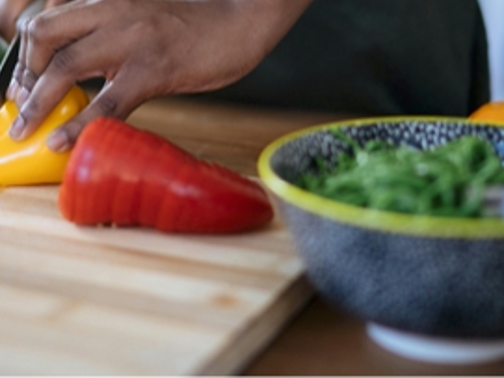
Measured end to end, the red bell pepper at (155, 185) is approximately 107 mm.
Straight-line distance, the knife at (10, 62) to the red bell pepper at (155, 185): 138 mm.
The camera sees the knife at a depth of 844 mm.
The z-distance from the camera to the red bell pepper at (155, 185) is 753 mm.
